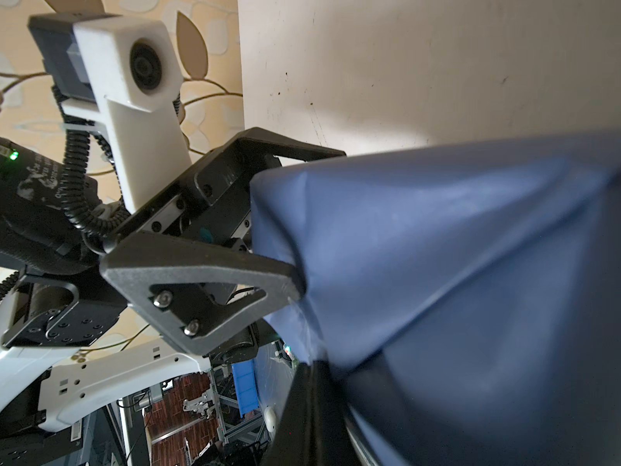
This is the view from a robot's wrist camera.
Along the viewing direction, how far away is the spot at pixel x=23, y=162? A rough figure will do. 15 cm
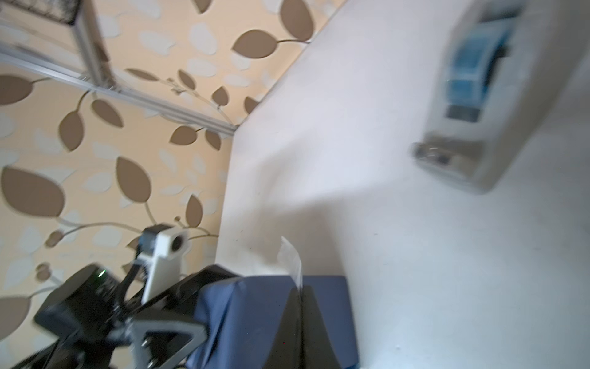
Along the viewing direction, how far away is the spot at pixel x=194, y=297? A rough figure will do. 29 cm
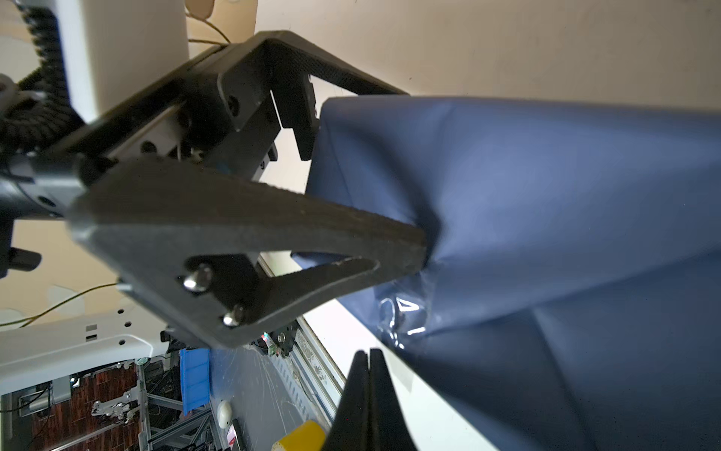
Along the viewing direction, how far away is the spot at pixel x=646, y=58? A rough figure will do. 13 cm
